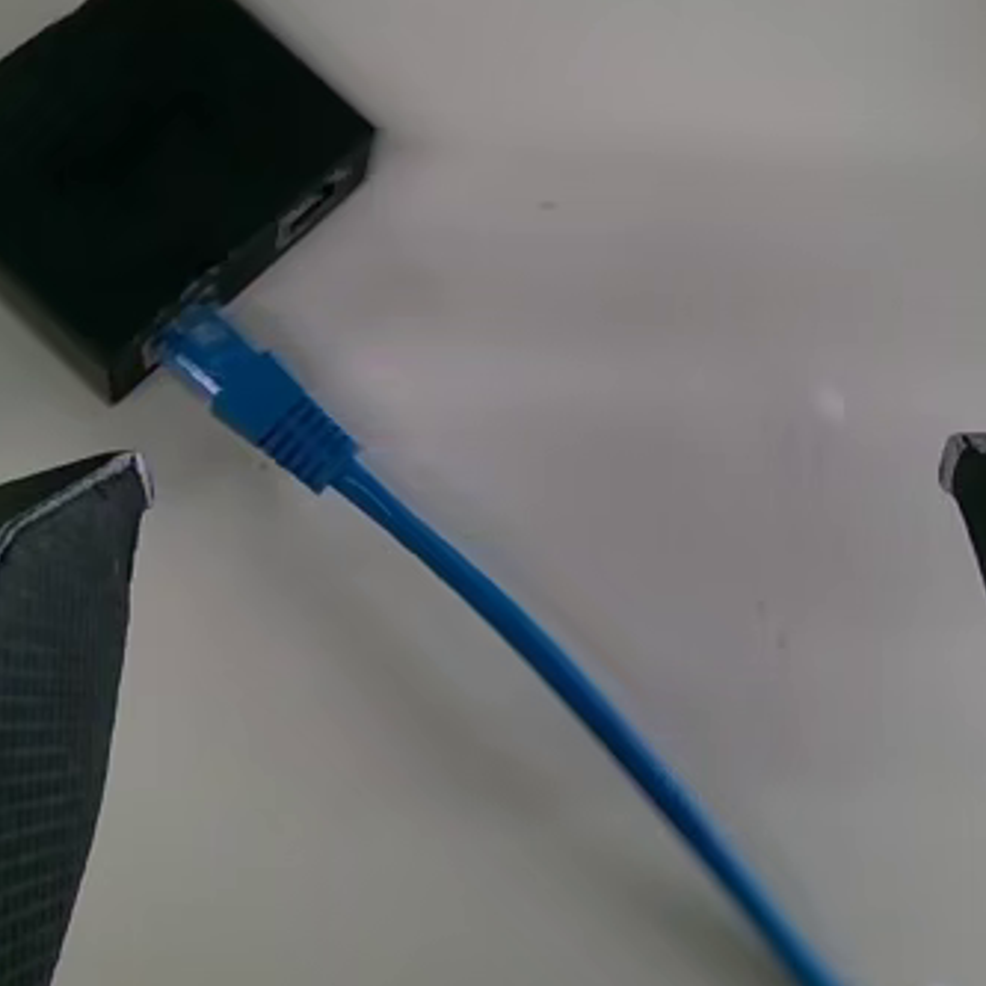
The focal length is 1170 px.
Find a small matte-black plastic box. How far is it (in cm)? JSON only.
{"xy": [152, 146], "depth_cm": 16.8}
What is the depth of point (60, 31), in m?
0.17
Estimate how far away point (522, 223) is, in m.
0.19
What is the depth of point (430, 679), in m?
0.16
